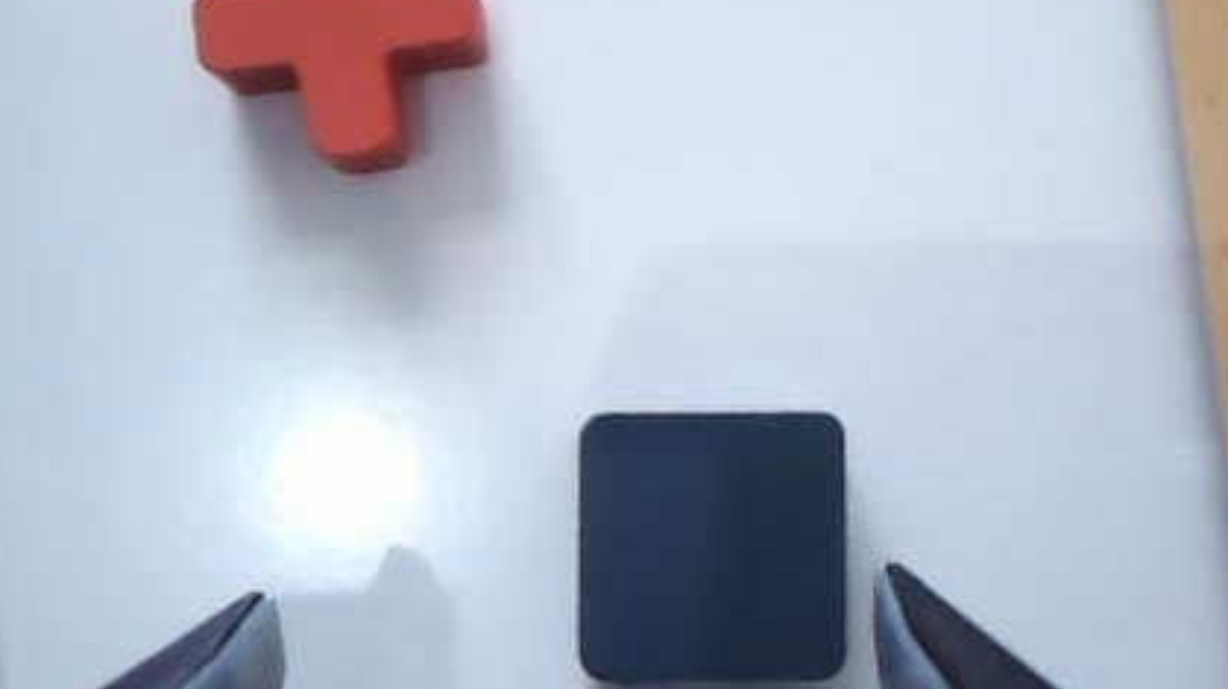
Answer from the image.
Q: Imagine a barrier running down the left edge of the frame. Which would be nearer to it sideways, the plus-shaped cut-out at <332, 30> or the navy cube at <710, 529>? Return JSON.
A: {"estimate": "the plus-shaped cut-out"}
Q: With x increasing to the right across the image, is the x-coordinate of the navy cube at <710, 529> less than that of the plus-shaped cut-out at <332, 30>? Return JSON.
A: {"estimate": "no"}
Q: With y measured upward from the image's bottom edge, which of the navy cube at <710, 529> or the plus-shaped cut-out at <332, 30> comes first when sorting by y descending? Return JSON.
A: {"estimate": "the plus-shaped cut-out"}
